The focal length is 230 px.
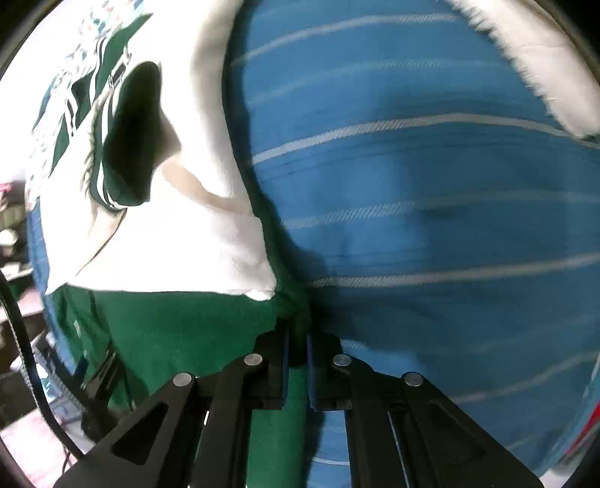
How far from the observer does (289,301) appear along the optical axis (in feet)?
0.322

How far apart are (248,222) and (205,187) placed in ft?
0.077

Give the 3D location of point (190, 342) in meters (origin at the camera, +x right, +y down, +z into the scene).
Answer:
(-0.066, 0.053, 0.120)

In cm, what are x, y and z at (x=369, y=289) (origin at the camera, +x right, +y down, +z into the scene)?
(2.7, 1.5, 8.9)

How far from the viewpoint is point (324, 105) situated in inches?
2.78

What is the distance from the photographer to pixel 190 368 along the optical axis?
12.2 cm

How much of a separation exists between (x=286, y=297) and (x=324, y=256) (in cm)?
2.4

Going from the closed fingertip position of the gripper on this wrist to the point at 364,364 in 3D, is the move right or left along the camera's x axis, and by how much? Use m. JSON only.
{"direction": "right", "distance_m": 0.021}

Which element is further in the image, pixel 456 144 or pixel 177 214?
pixel 177 214

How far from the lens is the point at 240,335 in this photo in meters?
0.110

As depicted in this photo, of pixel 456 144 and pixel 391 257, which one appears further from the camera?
pixel 391 257

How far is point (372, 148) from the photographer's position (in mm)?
70

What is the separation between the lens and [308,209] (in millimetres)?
88

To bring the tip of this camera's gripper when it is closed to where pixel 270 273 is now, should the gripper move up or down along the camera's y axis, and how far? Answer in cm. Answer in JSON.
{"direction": "up", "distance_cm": 2.8}

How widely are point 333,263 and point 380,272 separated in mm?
19

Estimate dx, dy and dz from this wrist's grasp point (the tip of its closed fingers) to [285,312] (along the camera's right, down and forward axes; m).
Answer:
(-0.008, -0.010, -0.029)

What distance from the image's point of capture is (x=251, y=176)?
0.299 feet

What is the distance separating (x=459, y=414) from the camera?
44mm

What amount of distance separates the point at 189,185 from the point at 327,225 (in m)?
0.059

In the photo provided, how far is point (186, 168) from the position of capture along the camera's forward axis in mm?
85

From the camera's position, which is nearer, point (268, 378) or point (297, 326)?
point (268, 378)

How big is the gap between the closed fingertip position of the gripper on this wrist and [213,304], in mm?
51

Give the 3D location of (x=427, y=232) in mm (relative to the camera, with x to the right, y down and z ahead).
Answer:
(44, -7, 72)

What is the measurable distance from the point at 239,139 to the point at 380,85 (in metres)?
0.061

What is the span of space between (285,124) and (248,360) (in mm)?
89
